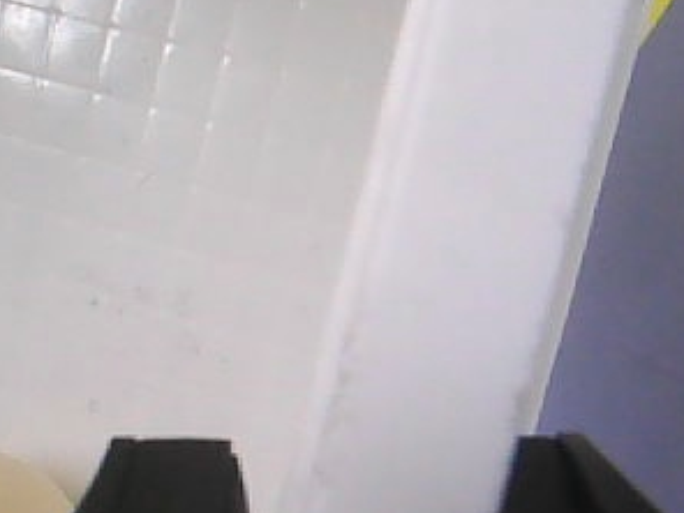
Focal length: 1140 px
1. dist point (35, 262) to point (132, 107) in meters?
0.054
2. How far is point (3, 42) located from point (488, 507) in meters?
0.289
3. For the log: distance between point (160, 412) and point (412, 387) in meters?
0.237
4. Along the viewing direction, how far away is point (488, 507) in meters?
0.095
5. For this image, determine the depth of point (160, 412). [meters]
0.325
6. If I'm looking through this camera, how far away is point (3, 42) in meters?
0.346
